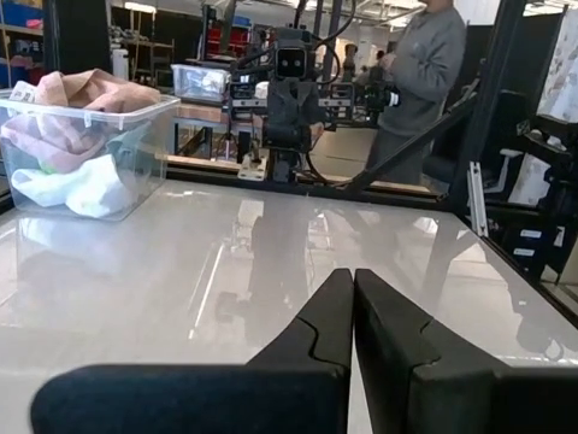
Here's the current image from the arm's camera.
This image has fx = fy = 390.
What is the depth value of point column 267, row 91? 22.0 in
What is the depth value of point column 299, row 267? 19.8 in
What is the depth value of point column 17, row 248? 18.3 in
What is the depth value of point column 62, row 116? 18.3 in
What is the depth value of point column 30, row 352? 12.7 in
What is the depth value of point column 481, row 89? 27.5 in
